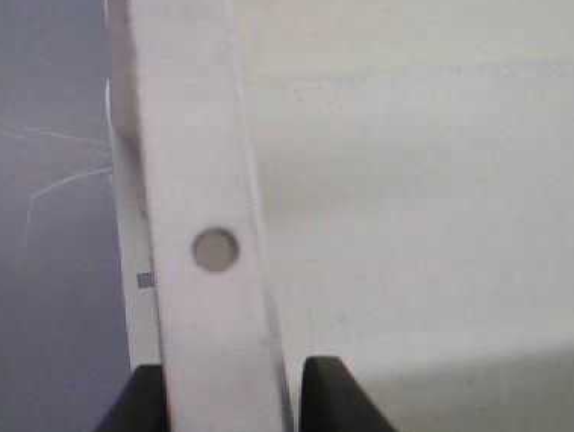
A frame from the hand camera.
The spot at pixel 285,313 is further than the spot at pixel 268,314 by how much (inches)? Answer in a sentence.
My estimate is 8.5 inches.
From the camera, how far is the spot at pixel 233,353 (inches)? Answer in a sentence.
The depth is 3.9 inches.
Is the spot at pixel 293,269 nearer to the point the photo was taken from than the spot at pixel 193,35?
No
